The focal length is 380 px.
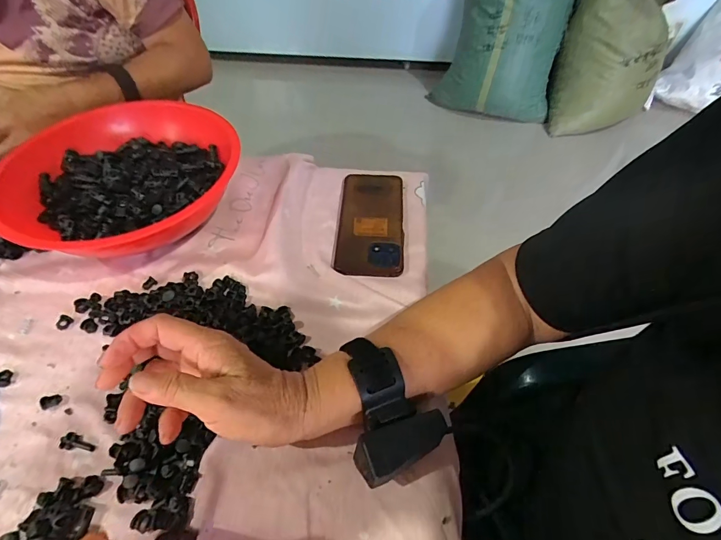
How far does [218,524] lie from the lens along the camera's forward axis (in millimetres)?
279

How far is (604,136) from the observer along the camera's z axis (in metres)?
1.600

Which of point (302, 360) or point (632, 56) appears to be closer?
point (302, 360)

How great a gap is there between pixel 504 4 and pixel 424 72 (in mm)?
565

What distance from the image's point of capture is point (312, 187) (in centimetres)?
49.4

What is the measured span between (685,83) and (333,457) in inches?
73.98

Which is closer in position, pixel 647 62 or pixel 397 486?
pixel 397 486

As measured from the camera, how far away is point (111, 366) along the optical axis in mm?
254

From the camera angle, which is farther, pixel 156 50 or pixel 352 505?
pixel 156 50

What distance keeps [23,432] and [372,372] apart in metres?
0.294

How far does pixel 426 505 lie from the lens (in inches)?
11.33

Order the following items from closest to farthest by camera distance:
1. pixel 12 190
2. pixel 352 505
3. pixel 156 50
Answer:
pixel 352 505, pixel 12 190, pixel 156 50

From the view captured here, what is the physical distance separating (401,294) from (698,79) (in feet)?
5.714

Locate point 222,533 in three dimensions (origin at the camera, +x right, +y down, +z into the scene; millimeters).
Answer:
(-99, 190, 276)

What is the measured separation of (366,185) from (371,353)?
0.273 m

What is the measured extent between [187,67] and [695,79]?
1.756 meters

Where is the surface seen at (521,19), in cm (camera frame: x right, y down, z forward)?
(52.5, -82.0, 125.8)

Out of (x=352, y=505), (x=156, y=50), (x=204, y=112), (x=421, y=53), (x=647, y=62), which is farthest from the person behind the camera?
(x=421, y=53)

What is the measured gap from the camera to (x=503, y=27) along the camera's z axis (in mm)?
1314

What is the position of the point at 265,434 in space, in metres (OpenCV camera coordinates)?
(-0.062, 0.108, 0.251)

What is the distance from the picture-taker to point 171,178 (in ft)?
1.447

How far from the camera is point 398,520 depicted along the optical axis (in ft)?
0.923

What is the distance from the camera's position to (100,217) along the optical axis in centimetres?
41.6
